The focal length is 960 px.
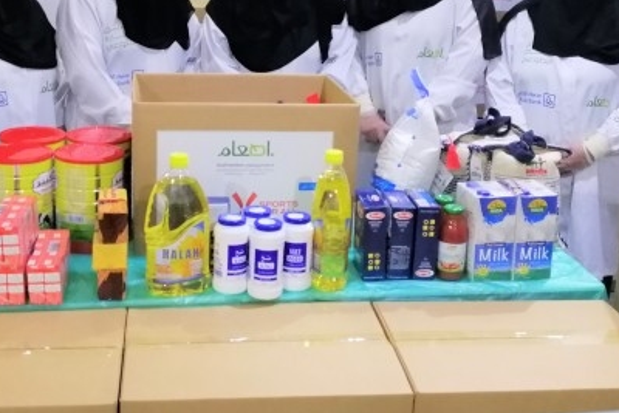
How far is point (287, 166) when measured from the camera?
6.16ft

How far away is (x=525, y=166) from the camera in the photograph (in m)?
2.05

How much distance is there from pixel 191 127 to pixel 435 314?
1.90ft

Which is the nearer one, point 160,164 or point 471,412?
point 471,412

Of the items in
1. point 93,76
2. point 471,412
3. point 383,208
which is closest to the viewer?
point 471,412

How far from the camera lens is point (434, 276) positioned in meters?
1.88

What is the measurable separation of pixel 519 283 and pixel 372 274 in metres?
0.29

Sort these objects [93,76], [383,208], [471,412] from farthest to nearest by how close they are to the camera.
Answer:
1. [93,76]
2. [383,208]
3. [471,412]

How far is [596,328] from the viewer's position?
1776mm

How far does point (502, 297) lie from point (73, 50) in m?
1.45

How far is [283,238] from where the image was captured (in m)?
1.76

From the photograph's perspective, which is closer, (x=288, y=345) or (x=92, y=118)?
(x=288, y=345)

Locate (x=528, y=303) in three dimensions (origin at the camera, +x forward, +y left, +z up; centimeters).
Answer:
(186, -42, -19)

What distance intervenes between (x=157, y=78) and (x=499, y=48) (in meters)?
1.30

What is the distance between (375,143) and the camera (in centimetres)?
295

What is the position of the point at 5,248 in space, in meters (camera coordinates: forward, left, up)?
(1.68, 0.54, -0.07)

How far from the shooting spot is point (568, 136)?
2956 millimetres

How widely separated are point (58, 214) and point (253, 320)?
0.48 meters

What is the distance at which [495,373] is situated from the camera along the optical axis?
5.21 feet

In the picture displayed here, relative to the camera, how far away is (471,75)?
9.63 feet

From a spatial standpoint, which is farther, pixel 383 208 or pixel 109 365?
pixel 383 208

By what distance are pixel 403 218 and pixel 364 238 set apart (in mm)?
83

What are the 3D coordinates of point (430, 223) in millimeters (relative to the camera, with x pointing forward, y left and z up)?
(1834, -231, -32)
